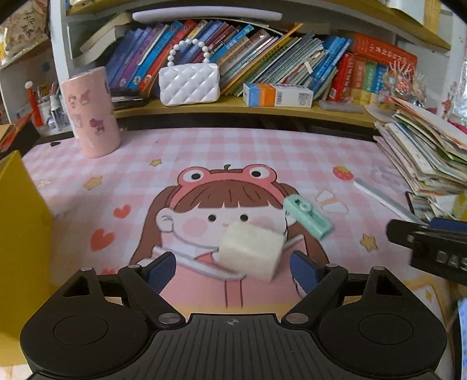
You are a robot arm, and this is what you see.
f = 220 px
If the pink cylinder and the mint green correction tape were both measured, the longer would be the pink cylinder.
In distance from the camera, the mint green correction tape compared with the white purse is closer.
toward the white purse, the camera-relative depth direction for the white cube-shaped block located at <250, 252>: farther
Distance to the camera of the pink cylinder, compared with the white cube-shaped block located at <250, 252>: farther.
direction to move the pink cylinder to reach the mint green correction tape, left or right: right
